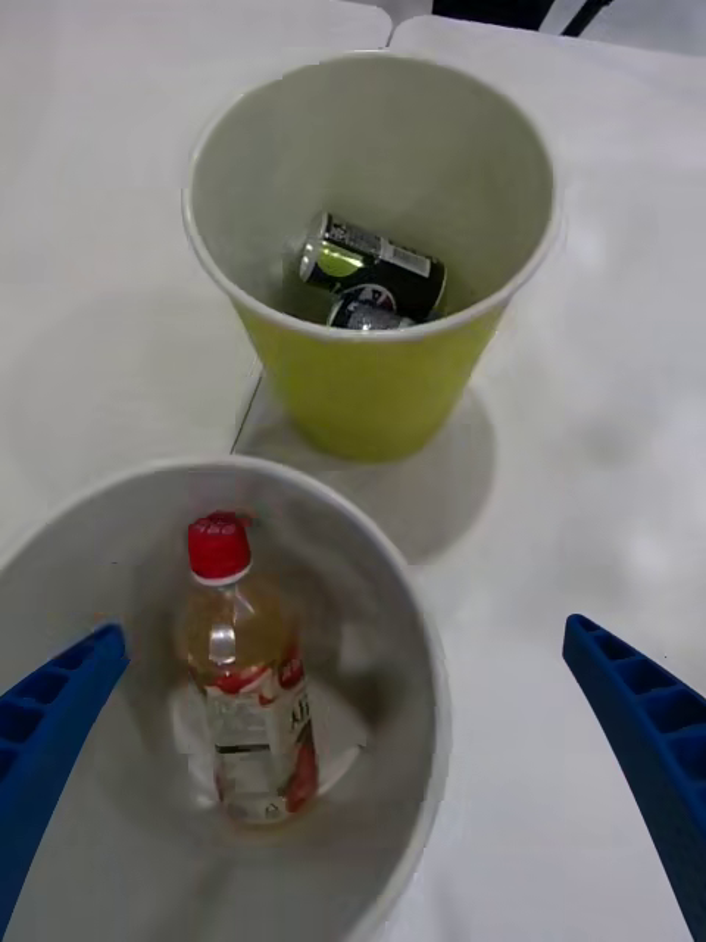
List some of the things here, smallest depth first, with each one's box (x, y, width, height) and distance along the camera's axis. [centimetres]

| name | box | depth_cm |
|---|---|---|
| white bucket | [0, 458, 449, 484] | 30.3 |
| plastic bottle with red cap | [176, 511, 142, 315] | 30.5 |
| yellow-green bucket | [184, 52, 372, 409] | 38.9 |
| black metal can | [300, 212, 146, 110] | 39.8 |
| black metal can | [327, 291, 88, 40] | 40.8 |

